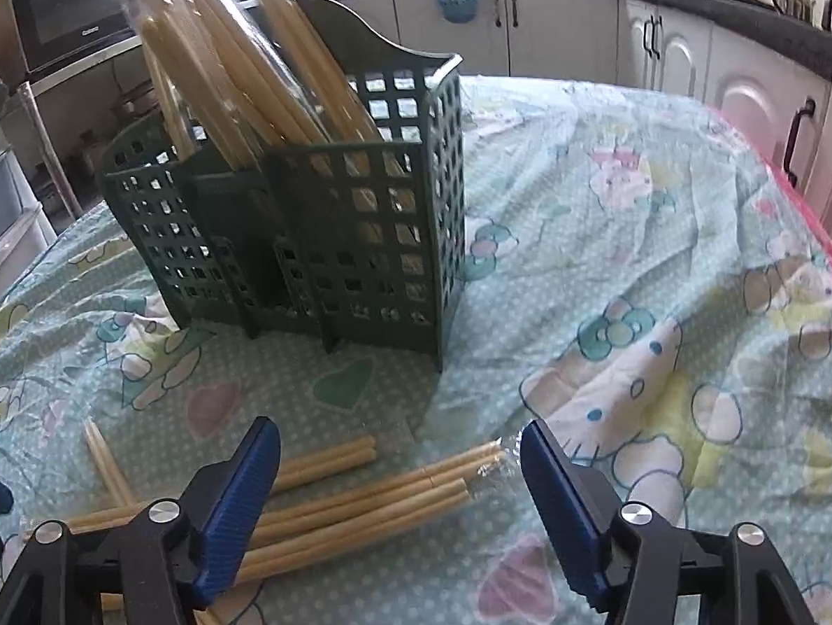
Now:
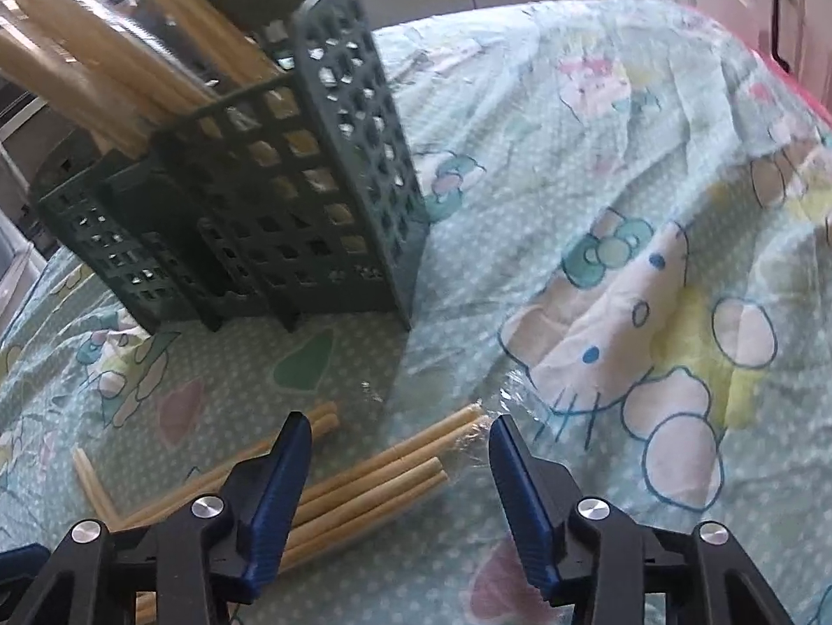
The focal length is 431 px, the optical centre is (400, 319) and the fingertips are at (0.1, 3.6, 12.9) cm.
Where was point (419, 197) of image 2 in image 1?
[463, 256]
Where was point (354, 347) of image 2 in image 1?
[391, 378]
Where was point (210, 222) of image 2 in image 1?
[288, 243]
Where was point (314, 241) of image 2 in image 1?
[381, 281]
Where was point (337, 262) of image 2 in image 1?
[394, 302]
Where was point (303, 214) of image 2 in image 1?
[379, 257]
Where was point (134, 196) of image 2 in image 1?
[219, 201]
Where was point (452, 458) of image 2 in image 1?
[474, 482]
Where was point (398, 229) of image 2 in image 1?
[449, 284]
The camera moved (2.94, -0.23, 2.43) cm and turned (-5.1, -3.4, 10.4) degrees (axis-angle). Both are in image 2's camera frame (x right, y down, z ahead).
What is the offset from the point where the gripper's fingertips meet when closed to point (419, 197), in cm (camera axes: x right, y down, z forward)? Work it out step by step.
In image 1: (463, 256)
Lens distortion: small
With the camera's turn undone = (463, 256) rotated by (5.1, 3.4, -10.4) degrees = (474, 202)
Disparity in x = 474 - 419 = 55 px
Pixels from centre = 474 - 400 = 74 px
Depth = (focal length * move right - pixels from centre * move ahead) / disparity = (431 * 2.94 - 74 * 2.43) / 55 = (1267.14 - 179.82) / 55 = 1087.32 / 55 = 19.8 cm
Right of the camera: about 0.9 cm
Down from the camera: about -5.8 cm
Offset = (right, down, depth) - fingertips = (0.9, -5.8, 19.8) - (0.1, 3.6, 12.9) = (0.8, -9.4, 6.9) cm
Is that point where the fingertips would close? no
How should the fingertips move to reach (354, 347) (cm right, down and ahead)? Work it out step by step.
In image 1: (391, 378)
Lens distortion: small
With the camera's turn undone = (391, 378) rotated by (5.1, 3.4, -10.4) degrees = (424, 338)
Disparity in x = 424 - 354 = 70 px
Pixels from centre = 424 - 400 = 24 px
Depth = (focal length * move right - pixels from centre * move ahead) / disparity = (431 * 2.94 - 24 * 2.43) / 70 = (1267.14 - 58.32) / 70 = 1208.82 / 70 = 17.3 cm
Right of the camera = (x - centre x) * depth / focal length = (354 - 400) * 17.3 / 431 = -1.8 cm
Down from the camera = (y - centre y) * depth / focal length = (347 - 319) * 17.3 / 431 = 1.1 cm
Offset = (right, down, depth) - fingertips = (-1.8, 1.1, 17.3) - (0.1, 3.6, 12.9) = (-1.9, -2.5, 4.4) cm
Is that point where the fingertips would close? no
